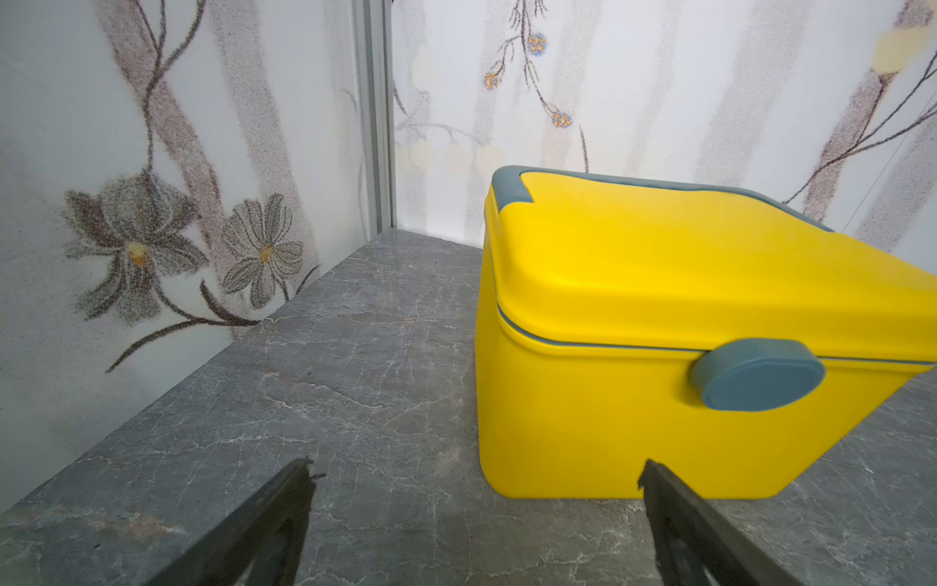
Is the box located at column 694, row 332 past the 0.2 metres mark from the gripper's fingertips when measured in a straight line?
[a] Yes
[b] No
[b] No
Is the lid located at column 626, row 261 offset to the left relative to the end effector?
[a] No
[b] Yes
[a] No
Based on this camera view, which vertical direction (up or down) moves the gripper away from the lid located at column 626, row 261?
[a] up
[b] down
[b] down
gripper goes 0.03 metres forward, fingertips past the lid located at column 626, row 261?
[a] Yes
[b] No
[b] No
